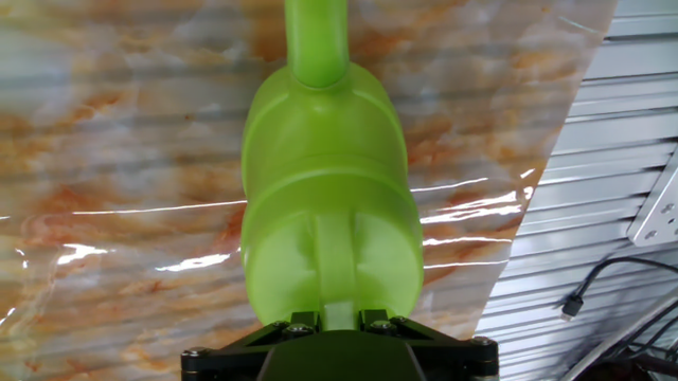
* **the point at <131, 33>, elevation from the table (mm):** 0
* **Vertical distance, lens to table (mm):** 338
